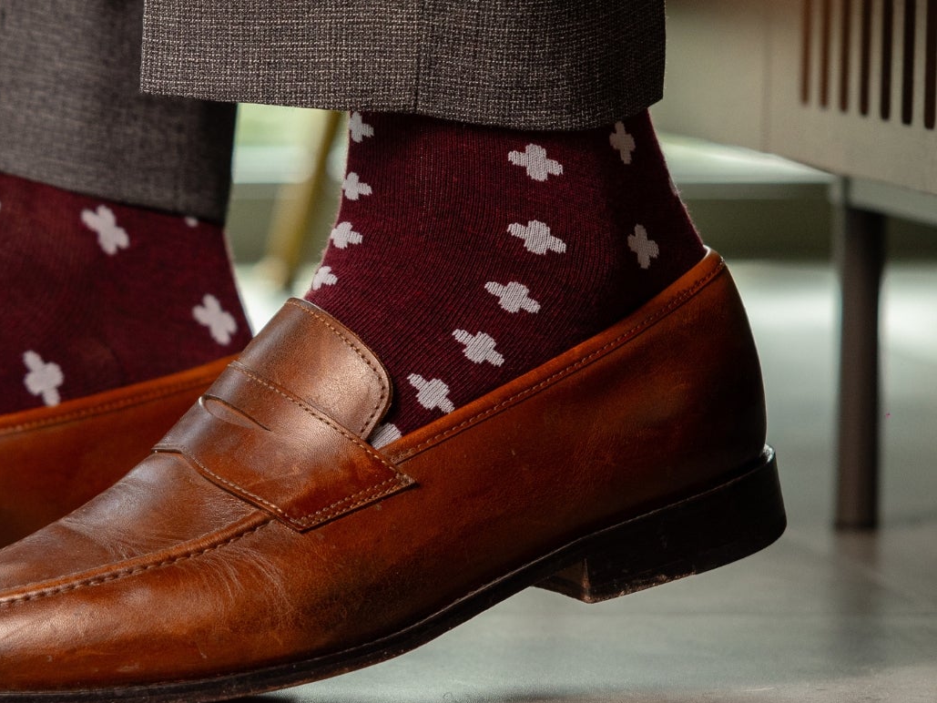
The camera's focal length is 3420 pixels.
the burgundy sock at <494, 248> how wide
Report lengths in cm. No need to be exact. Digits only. 7
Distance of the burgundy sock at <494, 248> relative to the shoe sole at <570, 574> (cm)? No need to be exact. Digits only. 10
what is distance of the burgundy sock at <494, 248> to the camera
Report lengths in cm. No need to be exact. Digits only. 99
